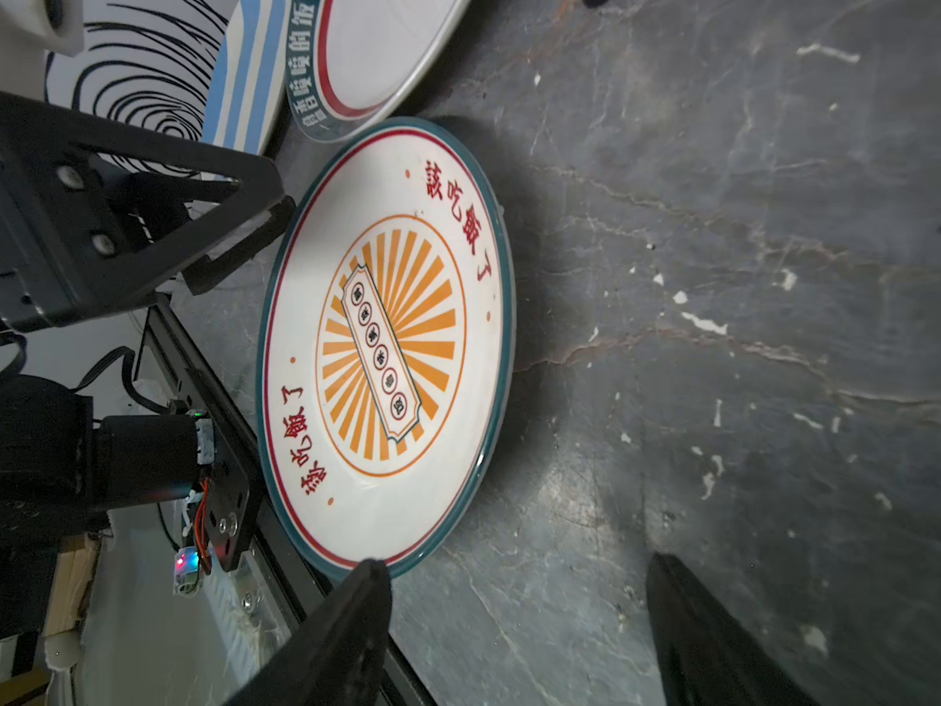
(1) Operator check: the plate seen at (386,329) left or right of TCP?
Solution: Left.
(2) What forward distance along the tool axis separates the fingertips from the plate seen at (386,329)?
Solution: 12.4 centimetres.
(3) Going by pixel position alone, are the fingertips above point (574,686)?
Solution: Yes.
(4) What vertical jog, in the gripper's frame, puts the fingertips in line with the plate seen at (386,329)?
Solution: 0.6 centimetres up.
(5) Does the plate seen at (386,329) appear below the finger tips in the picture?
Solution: No.
